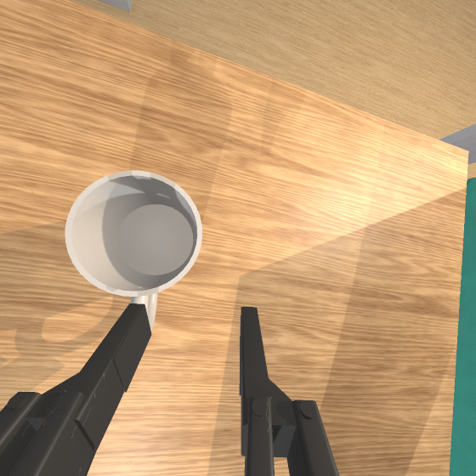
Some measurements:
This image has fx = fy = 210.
Input: What's the planar correction from the current tool axis to the mug?
(A) 72 millimeters to the left and 6 millimeters up
(B) 72 millimeters to the right and 6 millimeters up
Output: (A)
Input: What's the planar correction from the current tool axis to the spot at [422, 410]?
(A) 249 millimeters to the right and 216 millimeters up
(B) 249 millimeters to the left and 216 millimeters up
(C) 249 millimeters to the right and 216 millimeters down
(D) 249 millimeters to the left and 216 millimeters down
Output: (C)
Input: What's the planar correction from the current tool axis to the spot at [248, 185]?
(A) 32 millimeters to the right and 39 millimeters down
(B) 32 millimeters to the left and 39 millimeters down
(C) 32 millimeters to the right and 39 millimeters up
(D) 32 millimeters to the left and 39 millimeters up
Output: (C)
Input: What about the spot at [297, 293], within 200 millimeters of the jaw tips?
(A) Yes
(B) No
Output: (A)
Input: What forward advance puts the fingertips level with the mug?
(A) 340 millimeters
(B) 174 millimeters
(C) 664 millimeters
(D) 89 millimeters
Output: (D)
Input: 32 millimeters forward along the gripper axis — would that still leave it short of the spot at [422, 410]?
(A) Yes
(B) No
Output: (A)
Input: How far away along the pointing direction is the spot at [248, 185] from the gripper fingertips?
(A) 67 millimeters
(B) 144 millimeters
(C) 211 millimeters
(D) 98 millimeters
Output: (B)
